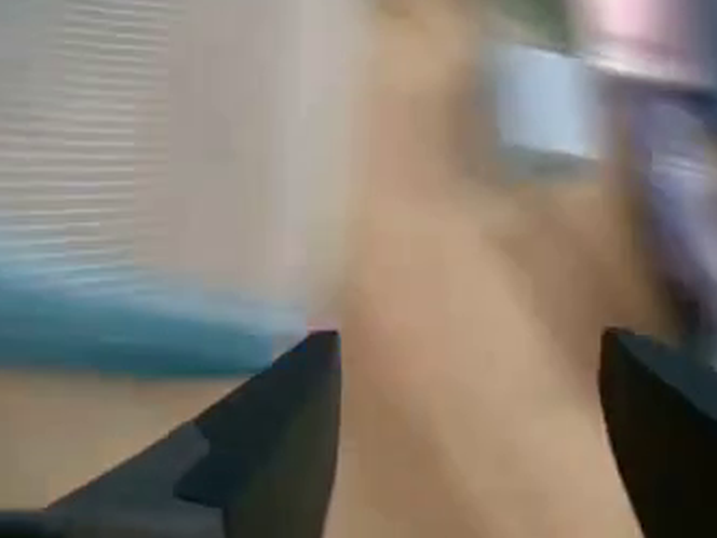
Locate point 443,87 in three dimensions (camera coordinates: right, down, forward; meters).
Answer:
(0.033, -0.070, 0.265)

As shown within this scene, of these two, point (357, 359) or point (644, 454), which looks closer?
point (644, 454)

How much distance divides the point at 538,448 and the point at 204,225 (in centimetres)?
13.0

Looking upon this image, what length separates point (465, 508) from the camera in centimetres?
21.6

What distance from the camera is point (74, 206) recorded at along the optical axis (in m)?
0.207

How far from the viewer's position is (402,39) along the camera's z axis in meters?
0.266

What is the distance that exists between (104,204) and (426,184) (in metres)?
0.106

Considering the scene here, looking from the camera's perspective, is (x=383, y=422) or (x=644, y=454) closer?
(x=644, y=454)

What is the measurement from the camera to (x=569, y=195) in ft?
0.878

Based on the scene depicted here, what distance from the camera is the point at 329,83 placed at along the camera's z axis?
249mm

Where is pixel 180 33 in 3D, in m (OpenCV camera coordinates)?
(-0.059, -0.079, 0.236)

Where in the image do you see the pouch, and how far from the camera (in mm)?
(3,91), 211 mm

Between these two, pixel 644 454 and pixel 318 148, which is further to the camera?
pixel 318 148

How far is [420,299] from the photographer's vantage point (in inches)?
9.19

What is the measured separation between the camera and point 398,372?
0.223 metres

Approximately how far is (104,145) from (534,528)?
178 mm

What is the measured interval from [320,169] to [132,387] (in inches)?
3.59

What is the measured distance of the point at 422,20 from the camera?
27.2 cm
